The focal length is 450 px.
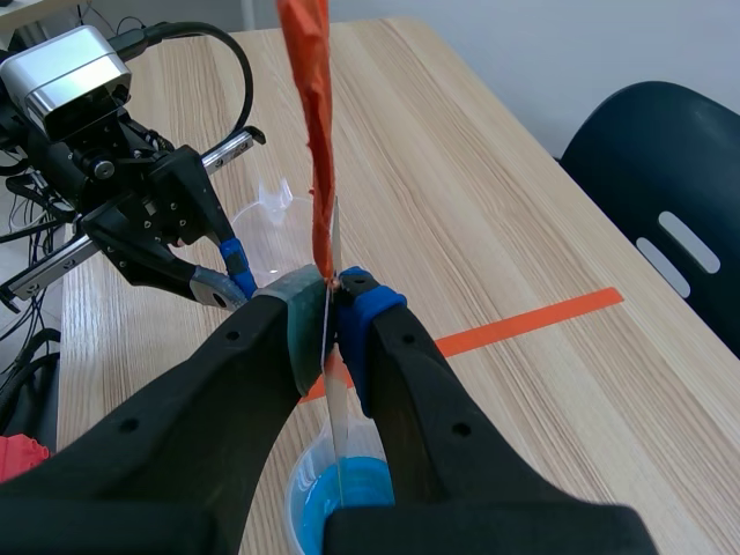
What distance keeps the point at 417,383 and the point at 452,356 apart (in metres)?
0.351

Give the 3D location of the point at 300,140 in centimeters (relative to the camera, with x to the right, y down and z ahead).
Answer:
(-10.2, -17.8, 59.9)

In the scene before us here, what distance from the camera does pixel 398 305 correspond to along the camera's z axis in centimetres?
10.3

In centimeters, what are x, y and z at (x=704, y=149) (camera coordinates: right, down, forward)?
(39.9, -15.3, 54.4)

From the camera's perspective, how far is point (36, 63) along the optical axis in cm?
21.0

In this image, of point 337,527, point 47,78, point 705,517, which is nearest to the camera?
point 337,527

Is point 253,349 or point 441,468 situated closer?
point 441,468

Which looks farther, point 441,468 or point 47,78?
point 47,78

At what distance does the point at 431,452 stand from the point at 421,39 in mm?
850

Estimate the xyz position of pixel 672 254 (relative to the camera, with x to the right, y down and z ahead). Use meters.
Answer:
(0.385, -0.026, 0.585)

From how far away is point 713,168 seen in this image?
1.757 feet

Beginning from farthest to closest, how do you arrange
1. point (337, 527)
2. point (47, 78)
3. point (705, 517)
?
point (705, 517) → point (47, 78) → point (337, 527)

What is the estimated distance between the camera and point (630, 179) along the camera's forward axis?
61.0 cm

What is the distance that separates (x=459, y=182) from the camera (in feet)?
1.850

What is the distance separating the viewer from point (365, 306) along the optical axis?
0.332 ft

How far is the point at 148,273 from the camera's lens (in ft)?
0.847

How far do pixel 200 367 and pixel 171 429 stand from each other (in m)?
0.015

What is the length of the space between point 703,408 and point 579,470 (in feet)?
0.450

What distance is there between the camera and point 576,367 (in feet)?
1.362

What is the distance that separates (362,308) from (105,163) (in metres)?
0.207

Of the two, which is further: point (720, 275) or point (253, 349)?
point (720, 275)

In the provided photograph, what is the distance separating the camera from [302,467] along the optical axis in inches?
13.30

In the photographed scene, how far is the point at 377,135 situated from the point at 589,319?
0.355 meters
